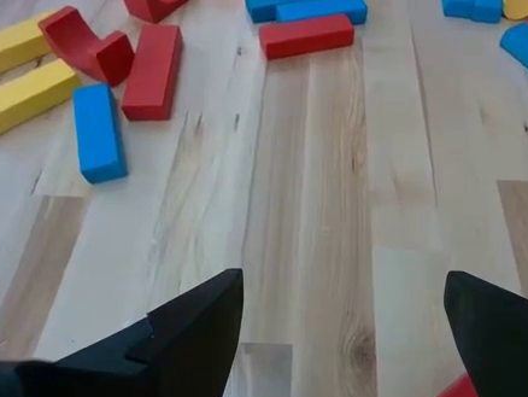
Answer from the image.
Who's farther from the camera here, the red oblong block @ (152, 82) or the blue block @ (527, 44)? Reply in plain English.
The blue block.

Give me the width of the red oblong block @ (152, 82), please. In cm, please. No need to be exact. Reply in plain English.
Something like 3 cm.

